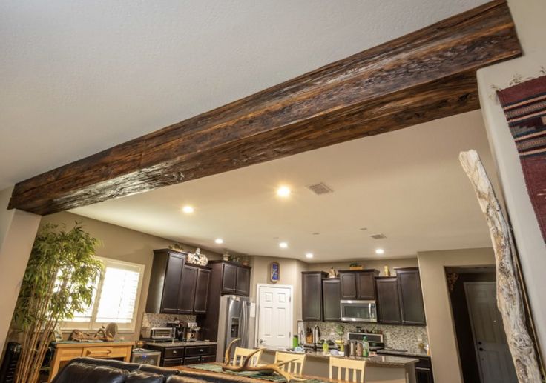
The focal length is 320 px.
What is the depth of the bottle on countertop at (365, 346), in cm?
475.8
